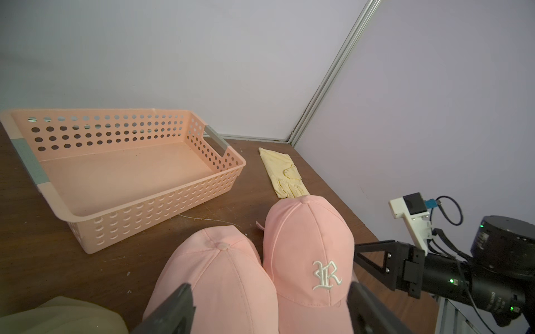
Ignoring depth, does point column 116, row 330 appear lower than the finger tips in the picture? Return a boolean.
True.
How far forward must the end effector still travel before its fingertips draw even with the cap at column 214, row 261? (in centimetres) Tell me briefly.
Estimated 8.3cm.
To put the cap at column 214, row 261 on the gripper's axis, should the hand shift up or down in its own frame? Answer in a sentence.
Move down.
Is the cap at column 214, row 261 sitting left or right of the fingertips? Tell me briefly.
Left, as far as I can tell.
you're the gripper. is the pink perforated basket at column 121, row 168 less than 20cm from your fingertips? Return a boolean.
False
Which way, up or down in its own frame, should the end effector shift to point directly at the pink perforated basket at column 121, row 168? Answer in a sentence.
It's down in the gripper's frame.
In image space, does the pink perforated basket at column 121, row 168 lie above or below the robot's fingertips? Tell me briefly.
The pink perforated basket at column 121, row 168 appears above the robot's fingertips in the picture.
